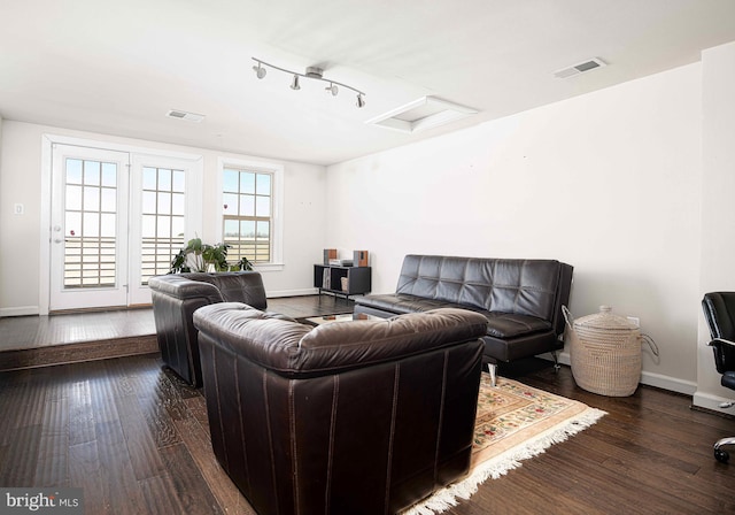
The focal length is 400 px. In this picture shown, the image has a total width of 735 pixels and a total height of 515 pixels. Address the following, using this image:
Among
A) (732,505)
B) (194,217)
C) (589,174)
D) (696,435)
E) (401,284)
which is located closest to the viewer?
(732,505)

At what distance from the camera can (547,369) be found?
3.58 meters

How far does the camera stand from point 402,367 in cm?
143

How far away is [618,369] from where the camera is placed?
9.57 feet

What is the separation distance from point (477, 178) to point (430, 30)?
2256 mm

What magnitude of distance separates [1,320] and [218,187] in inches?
122

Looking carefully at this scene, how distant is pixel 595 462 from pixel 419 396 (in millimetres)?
1205

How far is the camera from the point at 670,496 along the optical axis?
1748 mm

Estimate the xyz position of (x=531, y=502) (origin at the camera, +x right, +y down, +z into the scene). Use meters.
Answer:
(0.69, 1.04, 1.68)

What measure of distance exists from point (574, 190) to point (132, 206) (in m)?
5.52

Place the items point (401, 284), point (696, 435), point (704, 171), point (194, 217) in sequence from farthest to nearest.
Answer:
point (194, 217)
point (401, 284)
point (704, 171)
point (696, 435)

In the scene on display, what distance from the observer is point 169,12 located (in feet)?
7.90

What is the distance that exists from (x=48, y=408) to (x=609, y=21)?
4.30 metres

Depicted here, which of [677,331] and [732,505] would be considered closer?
[732,505]

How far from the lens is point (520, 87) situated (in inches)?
137

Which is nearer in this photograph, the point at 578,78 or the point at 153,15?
the point at 153,15

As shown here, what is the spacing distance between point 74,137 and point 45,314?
2277 millimetres

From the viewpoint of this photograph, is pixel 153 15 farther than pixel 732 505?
Yes

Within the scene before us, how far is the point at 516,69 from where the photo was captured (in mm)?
3127

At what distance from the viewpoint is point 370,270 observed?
625 centimetres

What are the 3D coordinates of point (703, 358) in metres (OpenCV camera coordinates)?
(2.34, 0.70, 2.77)

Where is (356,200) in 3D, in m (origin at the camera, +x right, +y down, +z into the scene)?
(-0.18, -0.94, 6.59)

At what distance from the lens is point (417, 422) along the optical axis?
152cm
